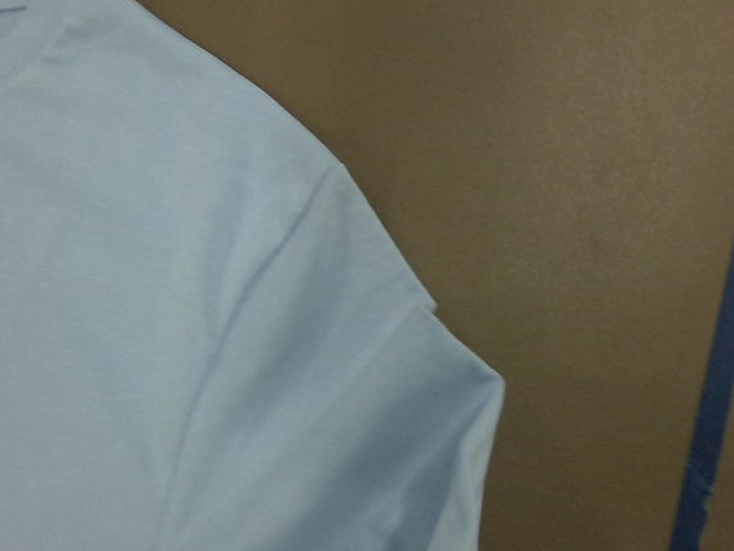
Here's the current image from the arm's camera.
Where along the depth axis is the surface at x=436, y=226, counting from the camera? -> 9.0 in
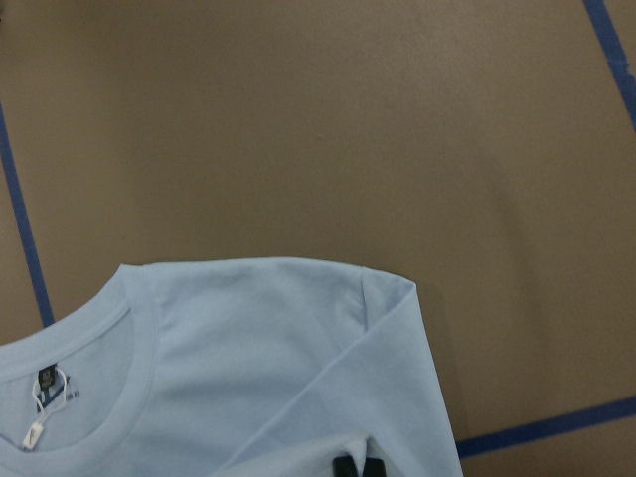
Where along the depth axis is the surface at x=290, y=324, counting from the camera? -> 11.3 in
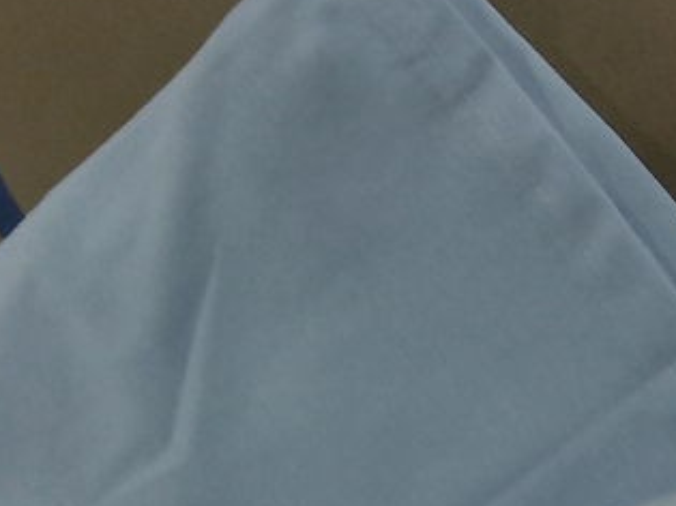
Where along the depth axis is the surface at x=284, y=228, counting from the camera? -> 10.2 in
